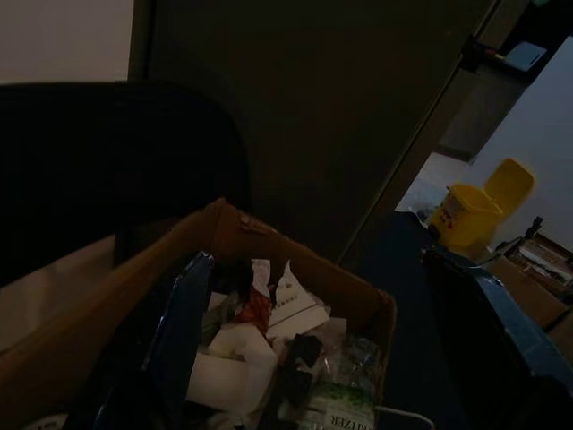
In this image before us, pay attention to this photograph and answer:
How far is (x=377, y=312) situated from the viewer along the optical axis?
525mm

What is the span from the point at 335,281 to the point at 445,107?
15.63 inches

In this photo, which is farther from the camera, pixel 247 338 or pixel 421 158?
pixel 421 158

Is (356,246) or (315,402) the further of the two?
(356,246)

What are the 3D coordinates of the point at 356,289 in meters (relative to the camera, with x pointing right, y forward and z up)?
(0.095, 0.520, -0.108)

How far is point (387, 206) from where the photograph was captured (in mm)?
785

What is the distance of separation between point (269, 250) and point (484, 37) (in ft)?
1.676

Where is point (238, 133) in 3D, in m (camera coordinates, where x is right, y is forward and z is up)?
(-0.084, 0.602, 0.133)

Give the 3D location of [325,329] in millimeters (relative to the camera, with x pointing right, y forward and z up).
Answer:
(43, 442, -140)

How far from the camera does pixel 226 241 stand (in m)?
0.578

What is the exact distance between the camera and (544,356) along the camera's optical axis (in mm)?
65

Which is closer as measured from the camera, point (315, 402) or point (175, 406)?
point (175, 406)

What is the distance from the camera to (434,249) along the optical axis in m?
0.099

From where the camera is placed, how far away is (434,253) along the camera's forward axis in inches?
3.87

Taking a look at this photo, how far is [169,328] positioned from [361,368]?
370 millimetres

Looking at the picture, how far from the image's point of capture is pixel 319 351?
1.326 feet

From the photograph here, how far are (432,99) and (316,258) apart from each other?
0.372 m

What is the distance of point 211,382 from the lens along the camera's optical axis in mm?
347

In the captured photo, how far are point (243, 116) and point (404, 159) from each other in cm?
33.1

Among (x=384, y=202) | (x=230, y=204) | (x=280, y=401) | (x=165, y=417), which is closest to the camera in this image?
(x=165, y=417)

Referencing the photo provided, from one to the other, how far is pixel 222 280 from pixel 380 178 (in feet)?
1.263

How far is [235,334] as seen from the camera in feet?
1.316

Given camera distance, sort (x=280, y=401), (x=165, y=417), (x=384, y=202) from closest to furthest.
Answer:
(x=165, y=417) < (x=280, y=401) < (x=384, y=202)
